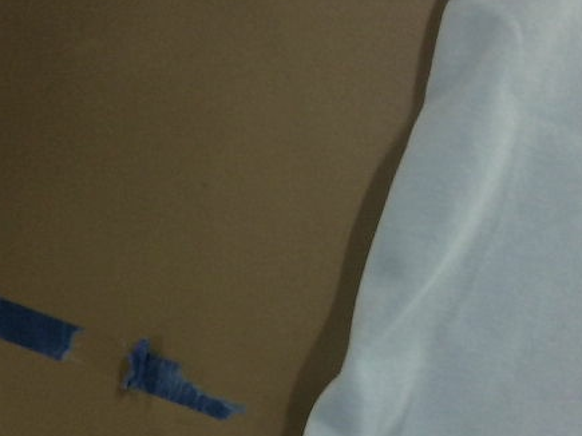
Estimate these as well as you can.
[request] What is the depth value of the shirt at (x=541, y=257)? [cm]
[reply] About 17.9 centimetres.
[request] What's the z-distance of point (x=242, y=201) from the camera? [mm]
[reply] About 172 millimetres.
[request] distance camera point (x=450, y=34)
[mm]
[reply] About 182 millimetres.
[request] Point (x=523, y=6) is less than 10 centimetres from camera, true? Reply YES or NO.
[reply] NO.
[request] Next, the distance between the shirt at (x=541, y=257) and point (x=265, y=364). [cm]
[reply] About 8.2 centimetres.
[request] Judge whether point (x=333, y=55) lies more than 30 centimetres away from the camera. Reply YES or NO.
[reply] NO.
